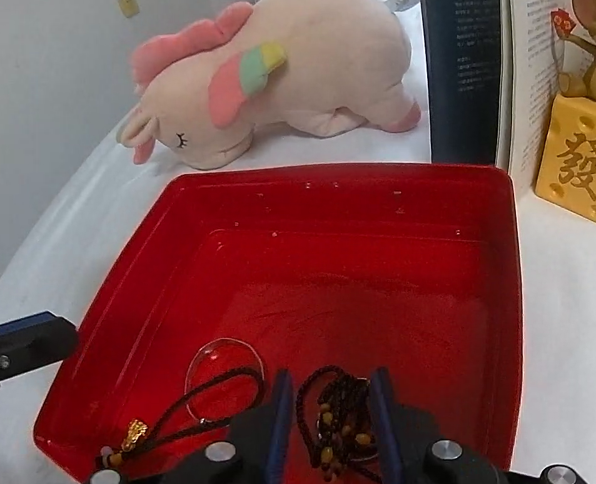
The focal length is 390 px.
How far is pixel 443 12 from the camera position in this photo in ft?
0.658

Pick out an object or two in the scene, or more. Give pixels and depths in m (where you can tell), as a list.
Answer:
- brown beaded necklace (339, 426)
- red tray (505, 253)
- gold charm (136, 433): 0.225 m
- pink plush unicorn (279, 65): 0.308 m
- thin clear bangle (223, 354)
- yellow block (588, 154): 0.207 m

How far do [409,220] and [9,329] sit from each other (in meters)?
0.250

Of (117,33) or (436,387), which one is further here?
(117,33)

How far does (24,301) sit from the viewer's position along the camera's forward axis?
392 mm

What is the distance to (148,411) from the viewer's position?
236 mm

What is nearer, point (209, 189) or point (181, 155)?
point (209, 189)

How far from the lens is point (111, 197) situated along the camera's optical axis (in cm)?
46.3

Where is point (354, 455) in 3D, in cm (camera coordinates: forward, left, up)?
(16.9, -2.7, -10.6)

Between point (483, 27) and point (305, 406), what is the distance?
26.9cm

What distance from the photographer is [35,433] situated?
0.173 meters

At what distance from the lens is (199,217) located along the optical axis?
1.060 feet

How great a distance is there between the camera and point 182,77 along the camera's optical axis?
328 millimetres

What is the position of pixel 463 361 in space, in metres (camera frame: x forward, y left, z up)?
(0.197, -0.094, -0.067)

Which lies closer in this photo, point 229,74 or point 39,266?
point 229,74

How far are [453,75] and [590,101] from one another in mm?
100

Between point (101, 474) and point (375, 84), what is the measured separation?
0.341 m

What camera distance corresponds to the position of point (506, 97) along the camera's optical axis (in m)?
0.194
